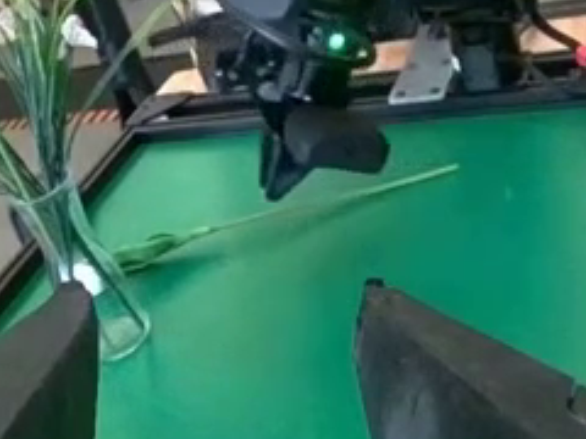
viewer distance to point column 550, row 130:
66.5 centimeters
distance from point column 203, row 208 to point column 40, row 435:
63.5 centimeters
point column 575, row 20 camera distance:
78.0 centimeters
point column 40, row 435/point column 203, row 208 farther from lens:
Point column 203, row 208
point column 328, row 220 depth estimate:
64.2 centimeters
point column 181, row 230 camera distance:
68.5 centimeters
